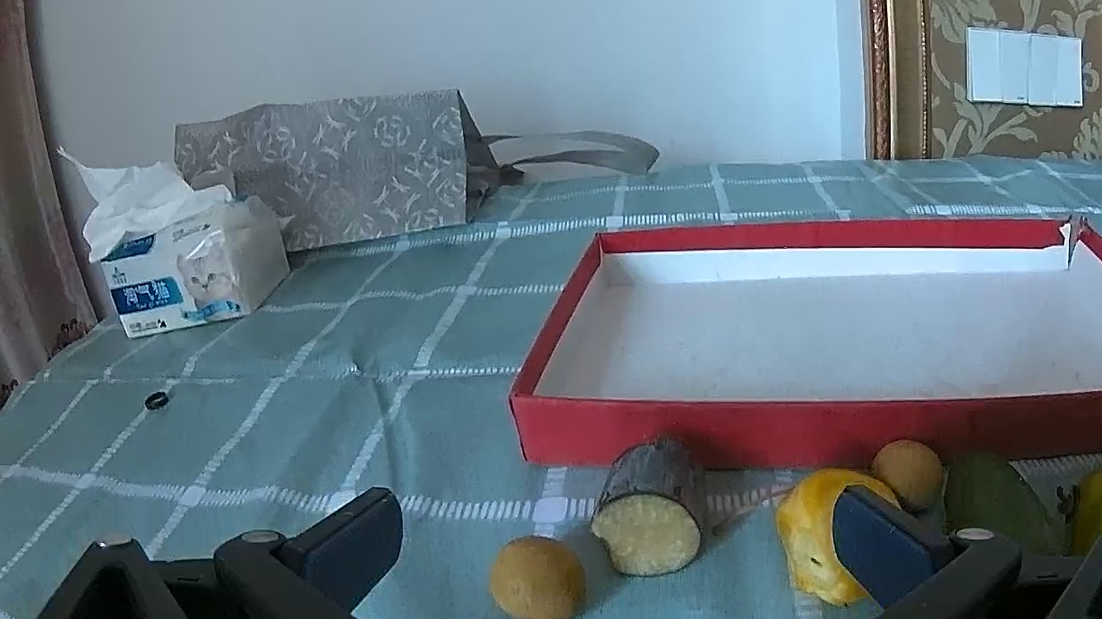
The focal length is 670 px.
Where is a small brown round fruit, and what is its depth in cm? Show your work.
Location: (537, 580)
Edge pixels: (495, 559), (585, 604)
Size in pixels = sqrt((585 - 495)^2 + (604 - 559)^2) = 101 px
True size: about 3.1 cm
Depth = focal length * true size / size in pixels = 670 * 3.1 / 101 = 20.6 cm
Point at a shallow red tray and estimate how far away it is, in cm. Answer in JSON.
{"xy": [806, 432], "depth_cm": 23.6}
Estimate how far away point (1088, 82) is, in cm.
66.5
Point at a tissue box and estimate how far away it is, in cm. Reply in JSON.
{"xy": [188, 267], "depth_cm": 42.2}
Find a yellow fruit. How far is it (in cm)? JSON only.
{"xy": [810, 535], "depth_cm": 19.4}
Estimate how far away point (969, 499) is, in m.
0.192
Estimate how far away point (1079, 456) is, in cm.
22.7
